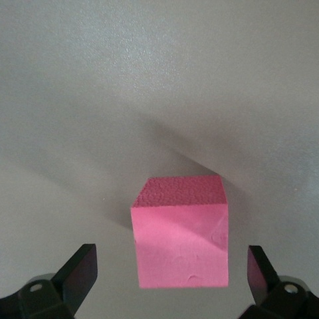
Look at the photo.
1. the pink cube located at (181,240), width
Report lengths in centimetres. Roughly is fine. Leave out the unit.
6
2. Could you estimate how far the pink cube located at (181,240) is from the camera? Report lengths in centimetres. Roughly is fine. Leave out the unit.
16
